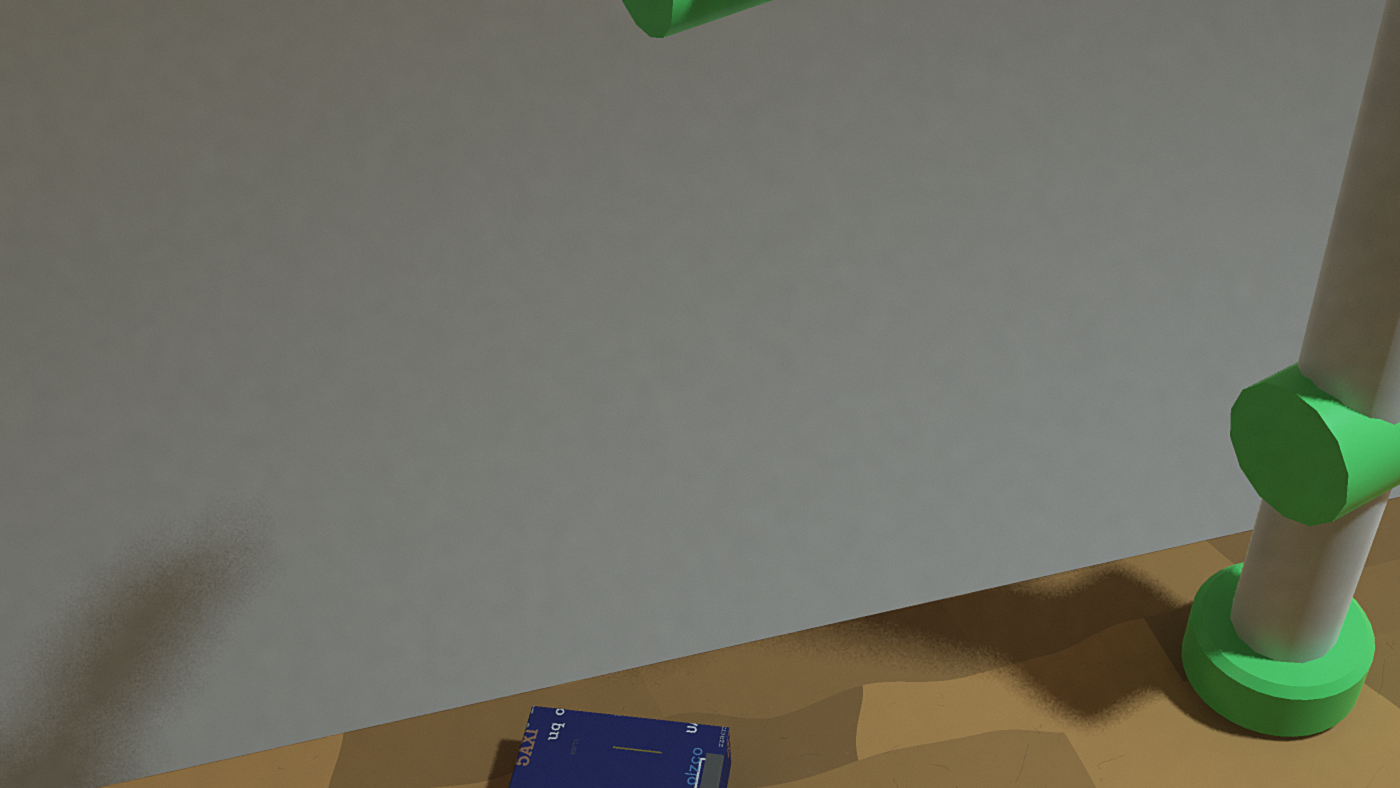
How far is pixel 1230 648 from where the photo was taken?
27.65 inches

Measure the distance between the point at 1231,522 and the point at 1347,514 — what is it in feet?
4.327

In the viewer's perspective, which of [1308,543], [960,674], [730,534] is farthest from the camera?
[730,534]

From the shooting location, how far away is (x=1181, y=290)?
2.202m

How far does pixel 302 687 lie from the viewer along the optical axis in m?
1.777

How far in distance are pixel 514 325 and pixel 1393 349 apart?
1717 mm

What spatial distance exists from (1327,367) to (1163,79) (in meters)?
2.117

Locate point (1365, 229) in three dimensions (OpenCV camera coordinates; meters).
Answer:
(0.228, -0.056, 0.550)

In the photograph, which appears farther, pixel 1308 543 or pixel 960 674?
pixel 960 674

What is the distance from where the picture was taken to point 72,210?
2458 mm

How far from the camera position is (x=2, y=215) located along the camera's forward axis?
2.457m

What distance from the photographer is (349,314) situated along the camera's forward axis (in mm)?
2246

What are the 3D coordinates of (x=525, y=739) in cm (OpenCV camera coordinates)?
(-7.5, 14.9, 69.2)

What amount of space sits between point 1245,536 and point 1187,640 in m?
0.093

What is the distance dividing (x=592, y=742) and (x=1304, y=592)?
30.5 centimetres

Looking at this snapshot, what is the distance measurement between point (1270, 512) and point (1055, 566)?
1221mm

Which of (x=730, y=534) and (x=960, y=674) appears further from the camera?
(x=730, y=534)

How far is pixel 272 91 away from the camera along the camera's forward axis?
8.796 ft

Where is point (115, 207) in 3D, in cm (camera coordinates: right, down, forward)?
(-89.5, -28.6, 245.9)

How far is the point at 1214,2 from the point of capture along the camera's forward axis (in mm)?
2751

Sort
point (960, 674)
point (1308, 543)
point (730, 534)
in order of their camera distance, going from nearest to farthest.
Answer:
point (1308, 543), point (960, 674), point (730, 534)

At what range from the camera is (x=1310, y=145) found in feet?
7.986
